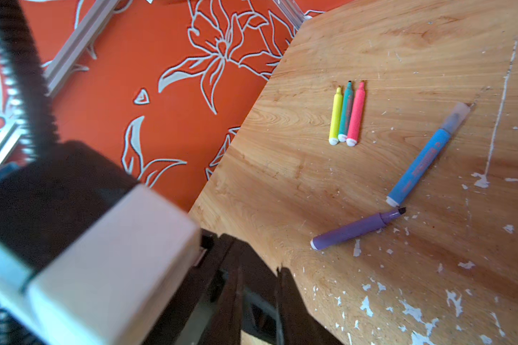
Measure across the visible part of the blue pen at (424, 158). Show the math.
Real span: about 13.6 cm
Edges: (390, 205), (465, 104)
Span in the image = sqrt((465 - 390)^2 + (205 - 104)^2) = 126 px
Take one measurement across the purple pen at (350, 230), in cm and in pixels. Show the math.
Real span: about 12.0 cm
Edges: (311, 245), (405, 211)
Span in the image = sqrt((405 - 311)^2 + (245 - 211)^2) = 100 px
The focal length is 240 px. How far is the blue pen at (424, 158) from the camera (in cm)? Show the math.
Distance from the camera = focal length * real span / span in the image = 240 * 13.6 / 126 = 25.9 cm
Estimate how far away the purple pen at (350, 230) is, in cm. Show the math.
Distance from the camera = focal length * real span / span in the image = 240 * 12.0 / 100 = 28.8 cm
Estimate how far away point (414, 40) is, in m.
0.385
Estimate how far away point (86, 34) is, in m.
0.532
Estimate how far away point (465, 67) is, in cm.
30.0
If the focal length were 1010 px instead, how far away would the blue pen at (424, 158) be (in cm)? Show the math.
Distance from the camera = focal length * real span / span in the image = 1010 * 13.6 / 126 = 109.0 cm
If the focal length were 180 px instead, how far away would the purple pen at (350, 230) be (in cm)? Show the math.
Distance from the camera = focal length * real span / span in the image = 180 * 12.0 / 100 = 21.6 cm
